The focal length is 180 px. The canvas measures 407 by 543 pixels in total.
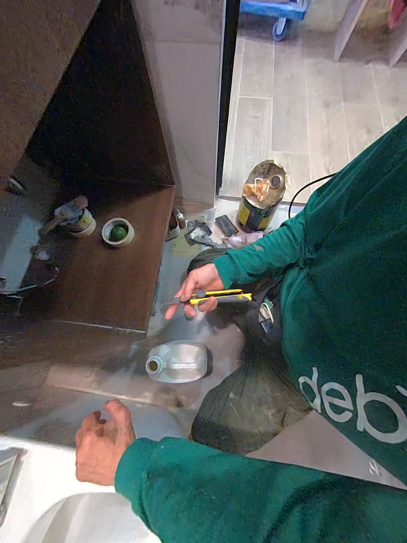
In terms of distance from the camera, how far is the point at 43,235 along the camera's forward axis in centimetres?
56.8

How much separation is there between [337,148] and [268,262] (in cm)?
110.1

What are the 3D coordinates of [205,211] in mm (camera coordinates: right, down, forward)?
(10, -303, 942)

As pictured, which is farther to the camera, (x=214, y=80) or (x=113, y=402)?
(x=214, y=80)

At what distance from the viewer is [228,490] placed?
9.91 inches

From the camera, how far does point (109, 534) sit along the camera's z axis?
43.3 centimetres

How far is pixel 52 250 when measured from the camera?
599 mm

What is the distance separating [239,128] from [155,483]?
4.668 feet

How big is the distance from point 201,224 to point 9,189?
661mm

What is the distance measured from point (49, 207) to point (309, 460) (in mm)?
1270

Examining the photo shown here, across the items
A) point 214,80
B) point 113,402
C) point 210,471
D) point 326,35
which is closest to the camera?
point 210,471

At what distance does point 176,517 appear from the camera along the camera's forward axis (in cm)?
23.7

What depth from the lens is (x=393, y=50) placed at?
4.212 feet

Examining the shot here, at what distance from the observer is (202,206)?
0.931 m

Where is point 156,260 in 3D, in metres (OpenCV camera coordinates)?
(-0.213, -0.051, 0.838)

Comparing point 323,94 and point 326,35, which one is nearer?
point 323,94

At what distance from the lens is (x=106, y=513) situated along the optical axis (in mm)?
456

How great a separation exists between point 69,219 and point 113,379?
0.615m

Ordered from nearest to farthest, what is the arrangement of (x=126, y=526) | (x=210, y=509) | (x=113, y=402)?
(x=210, y=509) < (x=113, y=402) < (x=126, y=526)

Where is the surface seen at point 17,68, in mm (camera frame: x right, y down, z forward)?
(-356, -390, 354)

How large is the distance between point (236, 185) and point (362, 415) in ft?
3.208

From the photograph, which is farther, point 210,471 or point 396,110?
point 396,110

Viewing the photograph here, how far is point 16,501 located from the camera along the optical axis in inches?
12.47
